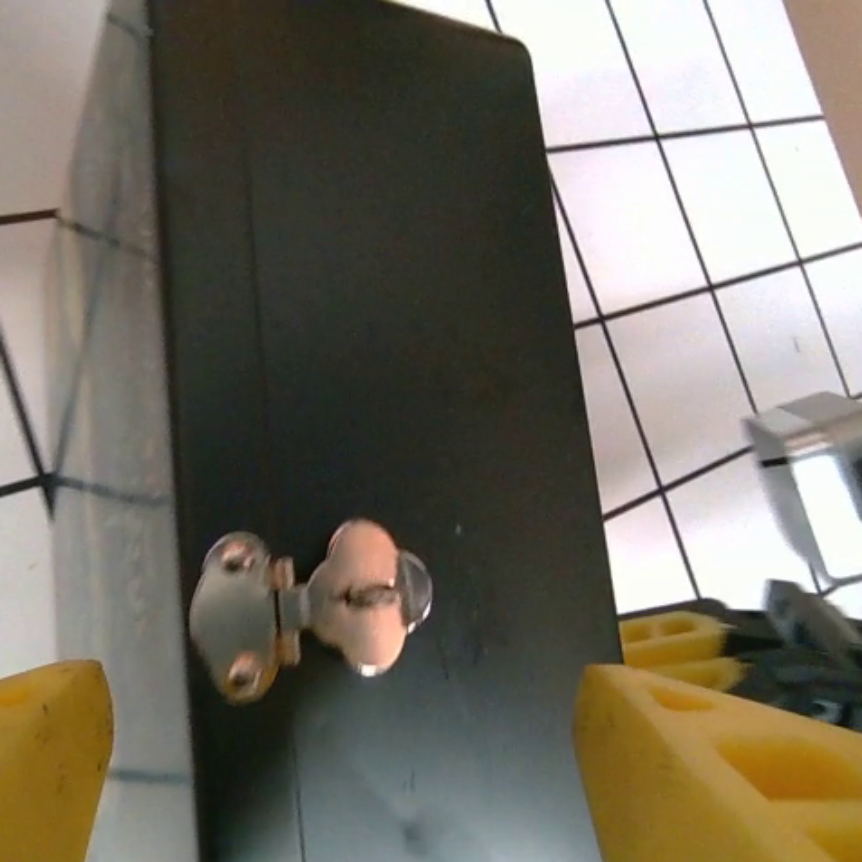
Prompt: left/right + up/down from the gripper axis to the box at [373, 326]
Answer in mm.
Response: Shift 5 millimeters right and 35 millimeters up.

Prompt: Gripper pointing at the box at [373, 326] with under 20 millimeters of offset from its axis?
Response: Nope.

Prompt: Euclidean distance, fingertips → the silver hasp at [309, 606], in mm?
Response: Looks like 16 millimeters.

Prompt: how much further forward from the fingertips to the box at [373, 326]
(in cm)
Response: 5.1 centimeters or so.

